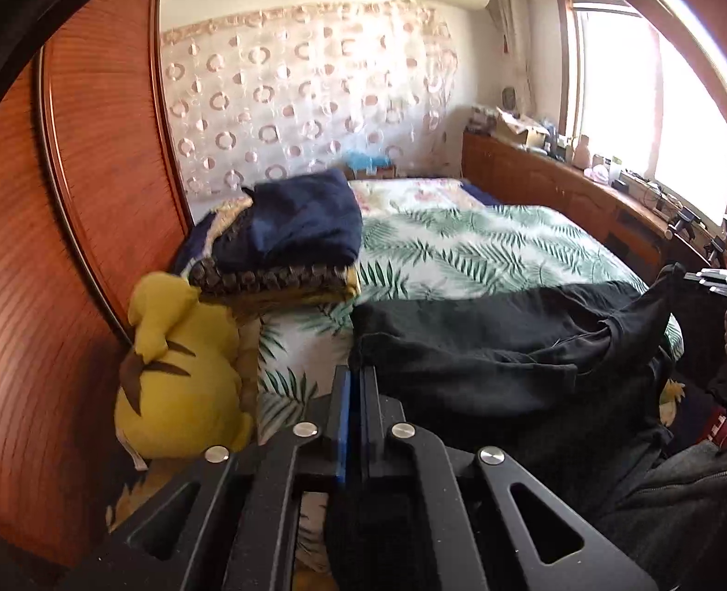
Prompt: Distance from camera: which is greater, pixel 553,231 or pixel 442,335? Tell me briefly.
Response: It would be pixel 553,231.

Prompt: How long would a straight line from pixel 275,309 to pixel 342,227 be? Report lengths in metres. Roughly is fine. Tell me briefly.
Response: I get 0.12 metres.

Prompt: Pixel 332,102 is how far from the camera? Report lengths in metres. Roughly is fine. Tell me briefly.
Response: Pixel 332,102 sits about 1.69 metres away.

